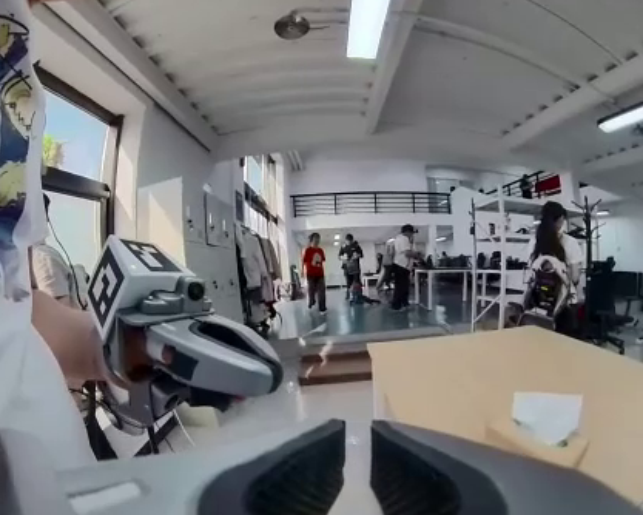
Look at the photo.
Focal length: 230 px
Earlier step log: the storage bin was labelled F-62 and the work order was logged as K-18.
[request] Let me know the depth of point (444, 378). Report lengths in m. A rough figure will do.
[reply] It's roughly 0.6 m from the lens.
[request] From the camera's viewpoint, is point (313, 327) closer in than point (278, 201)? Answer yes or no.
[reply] yes
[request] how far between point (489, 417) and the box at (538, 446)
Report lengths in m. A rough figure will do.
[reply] ~0.2 m
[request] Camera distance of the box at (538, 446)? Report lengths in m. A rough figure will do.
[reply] Roughly 0.2 m.
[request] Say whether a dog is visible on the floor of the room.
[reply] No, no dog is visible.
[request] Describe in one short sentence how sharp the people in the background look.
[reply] The people in the background look small and somewhat soft, without fine detail.
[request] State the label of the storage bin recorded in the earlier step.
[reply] F-62
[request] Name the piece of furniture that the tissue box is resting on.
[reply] The light wooden table
